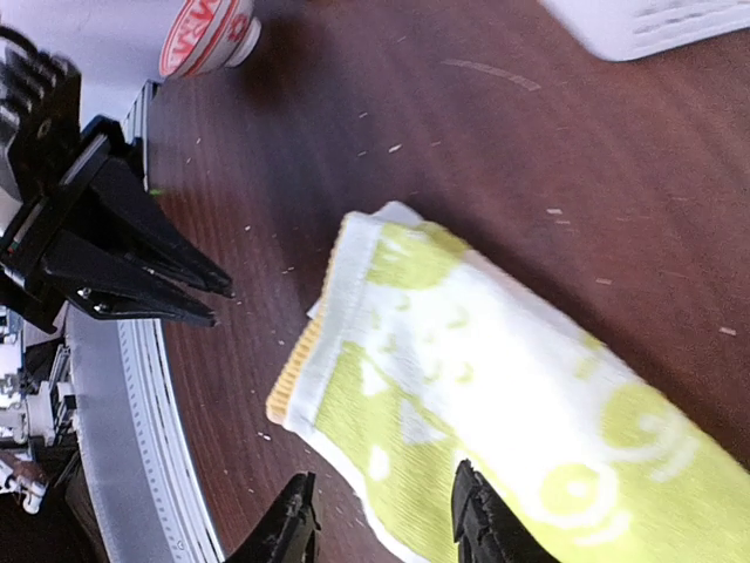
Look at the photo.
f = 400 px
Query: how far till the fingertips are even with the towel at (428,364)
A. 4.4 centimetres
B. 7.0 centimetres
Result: B
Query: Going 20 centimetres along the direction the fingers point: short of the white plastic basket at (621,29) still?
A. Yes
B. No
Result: B
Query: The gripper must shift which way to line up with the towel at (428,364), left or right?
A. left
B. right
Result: B
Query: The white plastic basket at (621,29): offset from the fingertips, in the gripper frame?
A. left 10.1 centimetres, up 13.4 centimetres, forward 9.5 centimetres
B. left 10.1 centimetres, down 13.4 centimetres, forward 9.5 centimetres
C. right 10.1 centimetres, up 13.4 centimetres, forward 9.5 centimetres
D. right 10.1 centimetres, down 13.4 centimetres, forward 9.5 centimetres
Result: C
